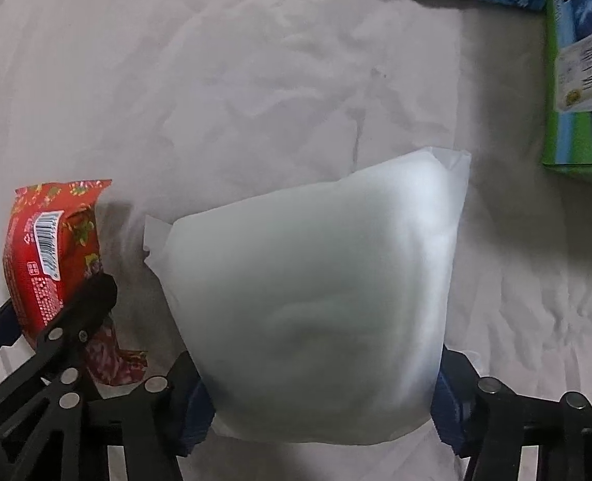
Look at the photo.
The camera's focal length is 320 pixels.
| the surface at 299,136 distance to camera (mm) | 149 |
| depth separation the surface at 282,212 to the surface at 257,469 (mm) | 103 |
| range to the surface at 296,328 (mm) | 85 |
